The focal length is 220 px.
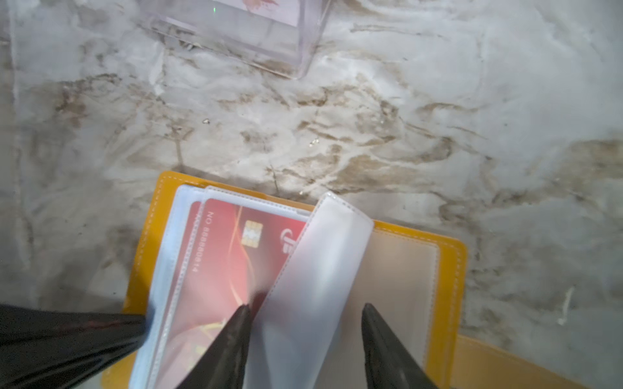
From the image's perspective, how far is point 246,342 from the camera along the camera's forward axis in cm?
8.6

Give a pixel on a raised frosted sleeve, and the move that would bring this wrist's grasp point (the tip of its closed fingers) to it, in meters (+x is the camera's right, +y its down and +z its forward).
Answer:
[316,269], offset (0.005, -0.019, 0.000)

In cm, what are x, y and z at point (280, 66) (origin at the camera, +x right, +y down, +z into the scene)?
(-1.5, -7.0, 12.9)

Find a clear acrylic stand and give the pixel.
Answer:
(236, 33)

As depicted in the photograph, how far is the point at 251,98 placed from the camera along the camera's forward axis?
0.13 m

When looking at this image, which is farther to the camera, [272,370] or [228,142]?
[228,142]

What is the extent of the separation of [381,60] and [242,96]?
0.275 ft

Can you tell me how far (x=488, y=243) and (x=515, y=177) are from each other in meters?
0.04

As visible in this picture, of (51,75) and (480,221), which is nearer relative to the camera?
(480,221)

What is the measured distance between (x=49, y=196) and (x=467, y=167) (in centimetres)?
23.4

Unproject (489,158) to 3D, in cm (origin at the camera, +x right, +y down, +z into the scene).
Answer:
(9.7, -1.7, 11.6)

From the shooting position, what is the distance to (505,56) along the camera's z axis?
12.5cm

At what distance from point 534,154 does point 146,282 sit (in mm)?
209

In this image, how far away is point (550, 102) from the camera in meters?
0.12

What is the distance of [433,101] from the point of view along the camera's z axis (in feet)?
0.40

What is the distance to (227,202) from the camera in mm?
105

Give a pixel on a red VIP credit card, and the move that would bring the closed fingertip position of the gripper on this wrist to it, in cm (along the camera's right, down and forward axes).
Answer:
[229, 256], offset (-3.5, -2.3, 0.7)

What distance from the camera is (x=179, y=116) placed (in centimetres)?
12.9

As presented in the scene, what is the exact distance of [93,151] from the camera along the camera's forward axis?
12.8cm
